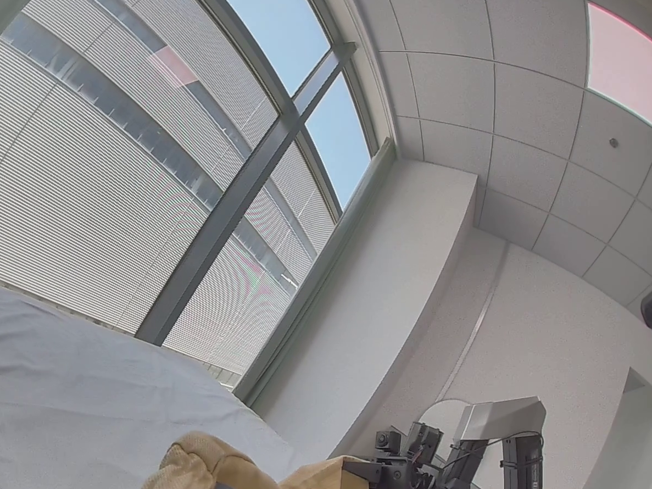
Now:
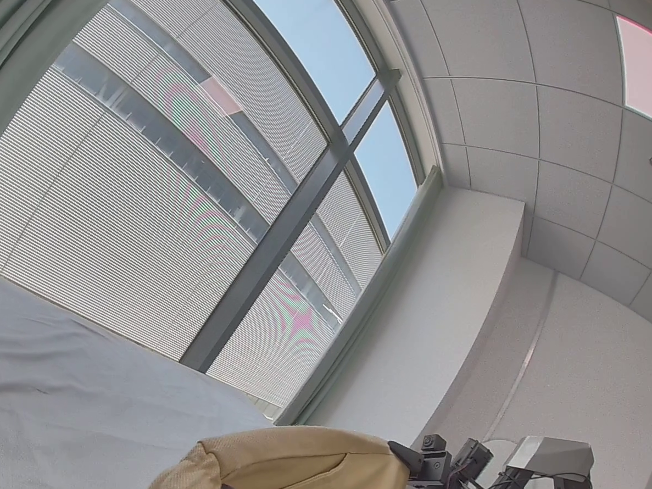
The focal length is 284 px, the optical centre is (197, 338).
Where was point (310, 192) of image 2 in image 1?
[260, 162]
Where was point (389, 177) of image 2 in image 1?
[342, 150]
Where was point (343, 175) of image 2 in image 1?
[293, 146]
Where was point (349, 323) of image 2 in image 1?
[302, 290]
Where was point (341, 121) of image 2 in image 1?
[292, 93]
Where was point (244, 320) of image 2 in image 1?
[197, 291]
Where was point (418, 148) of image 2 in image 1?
[371, 119]
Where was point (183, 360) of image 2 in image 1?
[139, 333]
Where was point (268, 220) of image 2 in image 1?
[223, 190]
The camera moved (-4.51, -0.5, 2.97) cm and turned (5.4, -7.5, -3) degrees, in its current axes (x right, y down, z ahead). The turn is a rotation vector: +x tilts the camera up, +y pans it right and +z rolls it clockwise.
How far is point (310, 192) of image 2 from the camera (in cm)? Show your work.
Same point in image 1: (260, 162)
Lens distortion: too large to triangulate
Depth: about 146.6 cm
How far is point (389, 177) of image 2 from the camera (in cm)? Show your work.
Same point in image 1: (342, 150)
Lens distortion: too large to triangulate
Depth: about 181.9 cm
